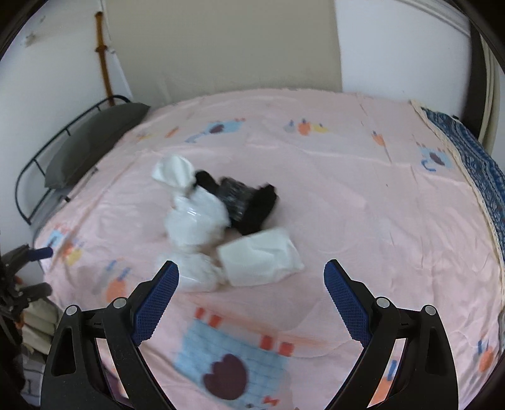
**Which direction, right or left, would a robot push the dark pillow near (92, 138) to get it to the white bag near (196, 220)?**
right

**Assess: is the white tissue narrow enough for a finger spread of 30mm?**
no

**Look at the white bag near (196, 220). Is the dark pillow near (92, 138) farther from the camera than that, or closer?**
farther

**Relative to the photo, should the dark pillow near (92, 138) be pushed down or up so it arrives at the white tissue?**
down

